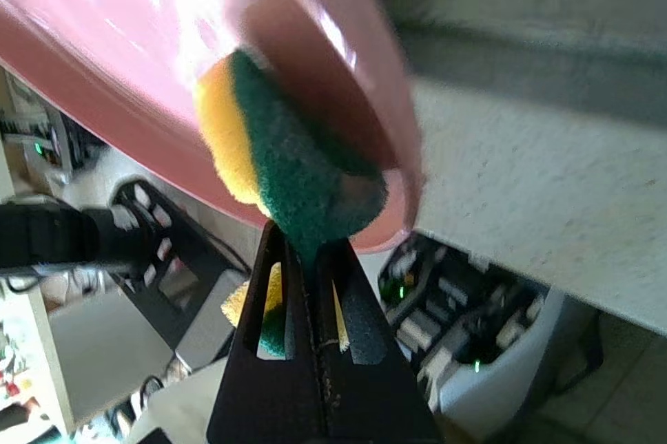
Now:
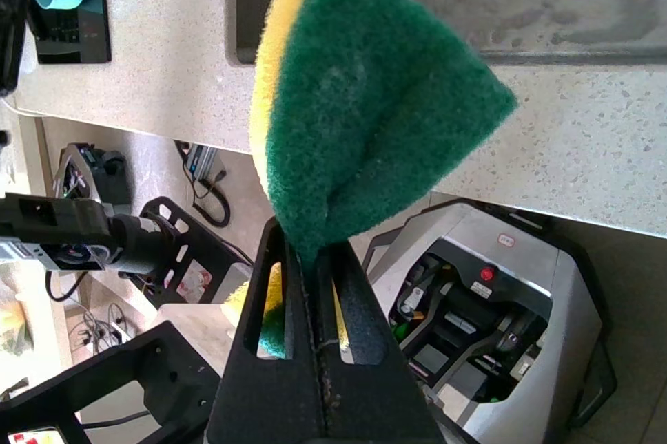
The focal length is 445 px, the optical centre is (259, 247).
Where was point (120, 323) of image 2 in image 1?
hidden
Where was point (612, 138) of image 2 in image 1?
out of view
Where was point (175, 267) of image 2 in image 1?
[156, 263]
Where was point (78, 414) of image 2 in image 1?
out of view
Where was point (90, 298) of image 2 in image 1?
hidden
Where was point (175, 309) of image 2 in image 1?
[166, 398]
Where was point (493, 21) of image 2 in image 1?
[612, 51]
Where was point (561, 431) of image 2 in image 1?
[540, 398]
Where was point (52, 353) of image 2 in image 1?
[24, 305]
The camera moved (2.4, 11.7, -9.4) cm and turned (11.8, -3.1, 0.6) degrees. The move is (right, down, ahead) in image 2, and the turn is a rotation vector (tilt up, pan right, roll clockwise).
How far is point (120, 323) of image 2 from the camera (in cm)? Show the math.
Match in image 1: hidden, so can't triangulate
Depth ≈ 301.5 cm
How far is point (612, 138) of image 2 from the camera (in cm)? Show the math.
Match in image 1: out of view, so can't triangulate
Depth ≈ 28.9 cm
